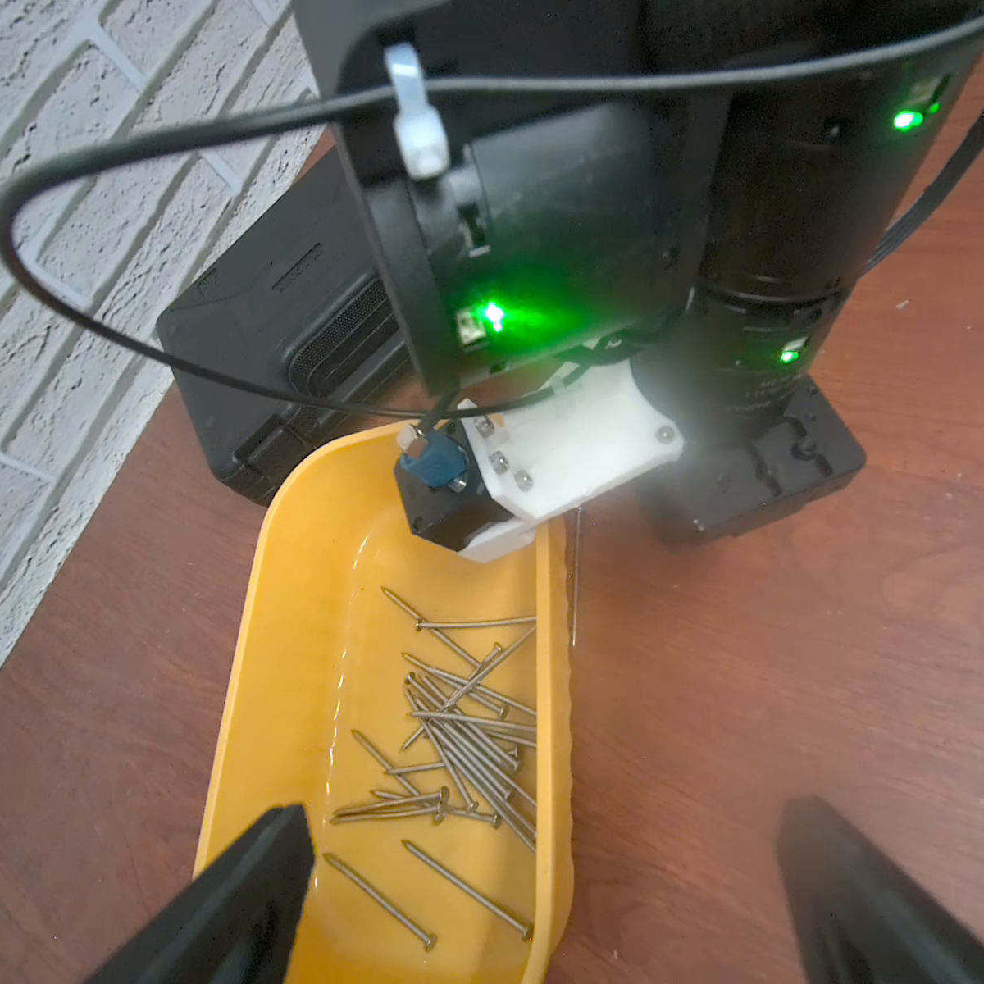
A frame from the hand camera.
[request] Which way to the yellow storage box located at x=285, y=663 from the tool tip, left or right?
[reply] Going by the photo, left.
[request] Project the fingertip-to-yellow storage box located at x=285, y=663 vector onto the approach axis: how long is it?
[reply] Something like 6.4 inches.
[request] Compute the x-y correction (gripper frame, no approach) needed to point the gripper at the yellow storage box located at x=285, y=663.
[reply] Move the gripper 5.4 inches to the left and 4.4 inches down.
